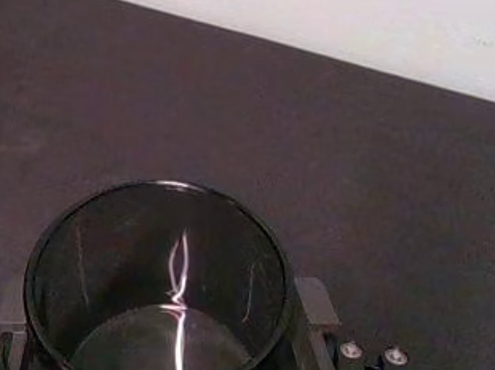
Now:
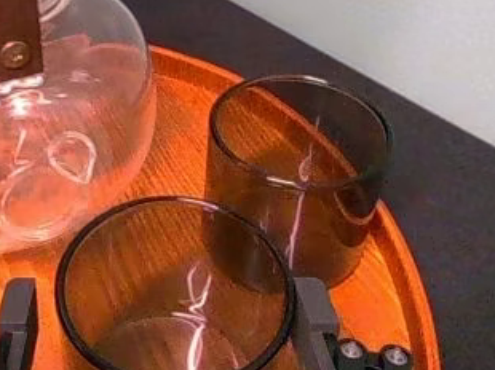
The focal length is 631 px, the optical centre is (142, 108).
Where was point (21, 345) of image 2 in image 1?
on the gripper
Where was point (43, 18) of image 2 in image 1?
out of view
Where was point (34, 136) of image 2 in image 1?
out of view
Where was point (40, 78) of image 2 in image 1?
out of view
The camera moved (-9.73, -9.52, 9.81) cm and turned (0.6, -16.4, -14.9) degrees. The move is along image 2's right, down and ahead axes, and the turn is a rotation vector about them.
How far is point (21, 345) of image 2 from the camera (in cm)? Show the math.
Same point in image 1: it moves with the camera, so can't triangulate
Estimated depth ≈ 15.6 cm
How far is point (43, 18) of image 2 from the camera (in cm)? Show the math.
Same point in image 1: out of view, so can't triangulate
Estimated depth ≈ 23.6 cm
